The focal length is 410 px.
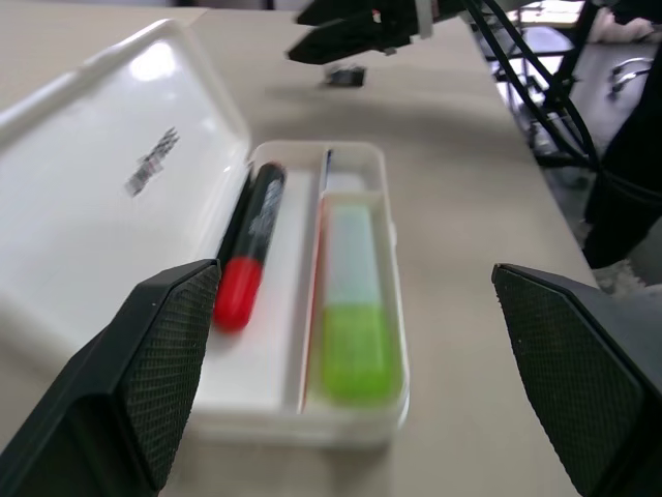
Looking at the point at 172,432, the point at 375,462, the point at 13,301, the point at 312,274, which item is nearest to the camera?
the point at 172,432

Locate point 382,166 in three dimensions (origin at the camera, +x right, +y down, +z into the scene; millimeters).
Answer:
(34, -56, 270)

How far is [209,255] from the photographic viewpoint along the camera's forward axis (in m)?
0.198

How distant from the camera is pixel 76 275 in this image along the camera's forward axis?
0.426 ft

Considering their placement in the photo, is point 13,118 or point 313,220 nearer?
point 13,118

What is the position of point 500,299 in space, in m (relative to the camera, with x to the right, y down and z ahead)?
(0.042, 0.012, 0.102)

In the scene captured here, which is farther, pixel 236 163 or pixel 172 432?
pixel 236 163

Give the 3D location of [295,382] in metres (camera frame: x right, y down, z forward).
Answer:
(-0.015, 0.055, 0.168)

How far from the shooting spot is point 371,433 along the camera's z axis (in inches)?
5.97

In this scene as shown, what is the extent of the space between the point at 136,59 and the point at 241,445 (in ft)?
0.569

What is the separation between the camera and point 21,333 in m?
0.109

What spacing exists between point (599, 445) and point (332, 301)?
123 mm

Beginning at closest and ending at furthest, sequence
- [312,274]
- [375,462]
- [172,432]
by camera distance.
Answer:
1. [172,432]
2. [375,462]
3. [312,274]

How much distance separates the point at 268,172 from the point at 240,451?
159 mm

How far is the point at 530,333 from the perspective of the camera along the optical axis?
0.277 ft

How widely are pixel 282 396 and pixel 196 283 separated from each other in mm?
93

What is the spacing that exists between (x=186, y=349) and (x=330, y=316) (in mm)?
99

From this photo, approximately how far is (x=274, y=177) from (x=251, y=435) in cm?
14.9

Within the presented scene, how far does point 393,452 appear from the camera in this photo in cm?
14.8

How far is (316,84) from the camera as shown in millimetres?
408

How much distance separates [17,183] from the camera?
12.0 centimetres

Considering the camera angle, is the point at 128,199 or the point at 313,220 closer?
the point at 128,199

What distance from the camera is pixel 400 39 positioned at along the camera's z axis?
0.298m
